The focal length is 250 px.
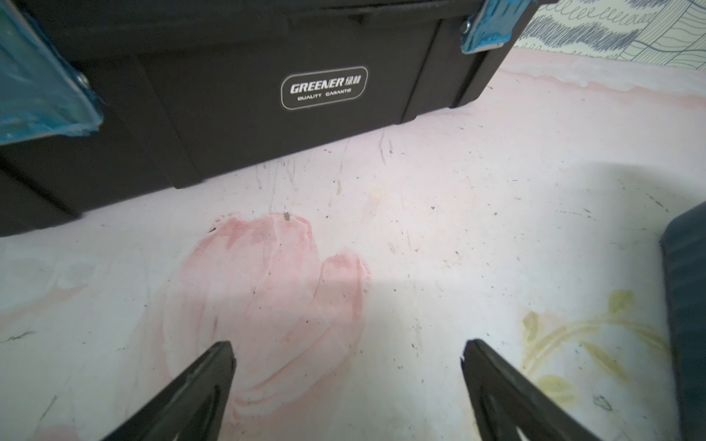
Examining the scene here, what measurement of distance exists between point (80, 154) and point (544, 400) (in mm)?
203

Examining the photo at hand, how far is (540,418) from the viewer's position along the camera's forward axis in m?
0.06

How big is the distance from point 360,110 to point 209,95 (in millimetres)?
104

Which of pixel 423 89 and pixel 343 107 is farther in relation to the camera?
pixel 423 89

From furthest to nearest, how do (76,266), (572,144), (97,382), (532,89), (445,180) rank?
(532,89) → (572,144) → (445,180) → (76,266) → (97,382)

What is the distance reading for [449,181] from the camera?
0.20 meters

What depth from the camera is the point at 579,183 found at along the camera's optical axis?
22.2 centimetres

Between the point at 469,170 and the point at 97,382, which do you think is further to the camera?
the point at 469,170

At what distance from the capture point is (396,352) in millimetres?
134

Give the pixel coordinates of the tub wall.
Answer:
(687, 289)

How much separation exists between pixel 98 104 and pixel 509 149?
0.29 metres

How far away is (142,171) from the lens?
0.14 metres

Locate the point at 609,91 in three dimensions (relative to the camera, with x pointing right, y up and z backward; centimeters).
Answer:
(33.8, 14.9, -31.9)

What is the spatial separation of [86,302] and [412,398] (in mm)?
174

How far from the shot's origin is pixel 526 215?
7.68 inches

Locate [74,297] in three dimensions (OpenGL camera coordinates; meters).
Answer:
(-0.143, -0.041, -0.129)

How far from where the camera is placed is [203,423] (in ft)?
0.26

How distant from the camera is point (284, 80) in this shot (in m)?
0.14
